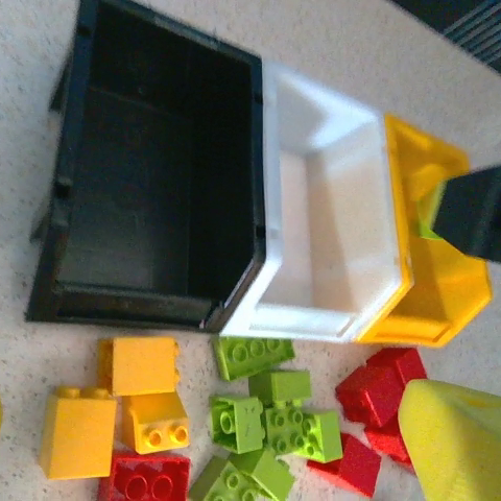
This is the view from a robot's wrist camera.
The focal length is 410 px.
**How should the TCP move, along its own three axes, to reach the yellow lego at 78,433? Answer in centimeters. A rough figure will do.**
left 6, down 11, forward 7

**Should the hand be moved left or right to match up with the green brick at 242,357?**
right

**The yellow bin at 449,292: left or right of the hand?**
right

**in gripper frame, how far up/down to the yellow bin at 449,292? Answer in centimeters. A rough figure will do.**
down 13

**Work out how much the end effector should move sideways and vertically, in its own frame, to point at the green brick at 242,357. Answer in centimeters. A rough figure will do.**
right 3, down 13

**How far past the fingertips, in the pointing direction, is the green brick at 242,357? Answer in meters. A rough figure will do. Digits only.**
0.16

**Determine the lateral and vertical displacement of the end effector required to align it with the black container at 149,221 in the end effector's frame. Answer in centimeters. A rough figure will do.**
left 4, down 4

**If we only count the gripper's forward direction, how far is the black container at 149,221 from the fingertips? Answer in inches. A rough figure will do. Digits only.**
8

